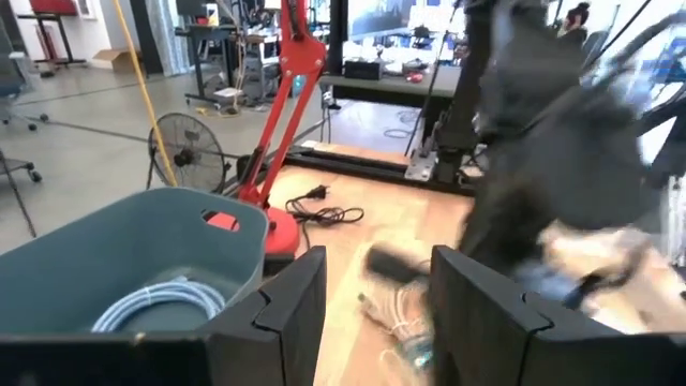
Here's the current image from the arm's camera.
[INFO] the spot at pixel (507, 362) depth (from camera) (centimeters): 6.6
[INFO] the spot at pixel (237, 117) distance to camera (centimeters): 413.2
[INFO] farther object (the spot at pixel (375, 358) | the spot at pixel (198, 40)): spot at pixel (198, 40)
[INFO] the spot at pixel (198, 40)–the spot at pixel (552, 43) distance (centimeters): 463.6
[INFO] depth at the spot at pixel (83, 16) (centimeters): 523.9
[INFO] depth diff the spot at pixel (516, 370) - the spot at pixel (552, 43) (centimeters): -22.3
